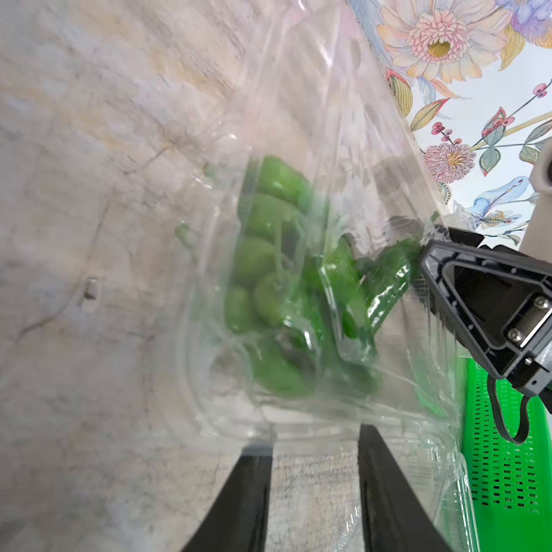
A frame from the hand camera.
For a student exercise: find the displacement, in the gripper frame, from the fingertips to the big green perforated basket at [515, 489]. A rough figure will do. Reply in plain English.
Shift 0.22 m to the right, 0.27 m down and 0.14 m forward.

